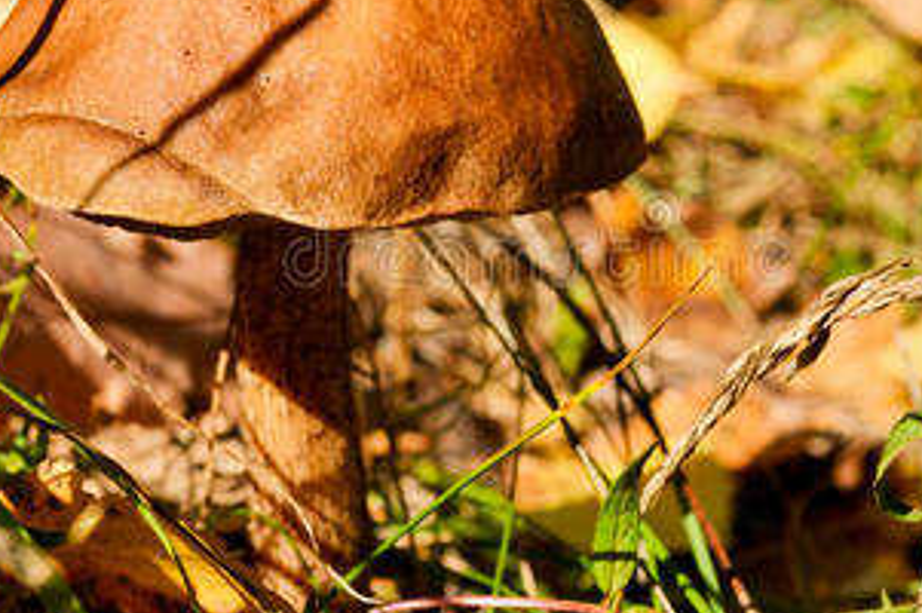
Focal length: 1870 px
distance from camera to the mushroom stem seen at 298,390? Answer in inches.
~10.9 inches

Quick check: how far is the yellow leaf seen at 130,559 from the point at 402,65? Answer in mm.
~87 millimeters

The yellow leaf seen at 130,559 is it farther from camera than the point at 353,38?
yes

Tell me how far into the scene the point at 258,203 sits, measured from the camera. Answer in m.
~0.223 meters

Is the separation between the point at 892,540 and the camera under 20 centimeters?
no

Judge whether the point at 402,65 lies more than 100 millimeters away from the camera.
yes

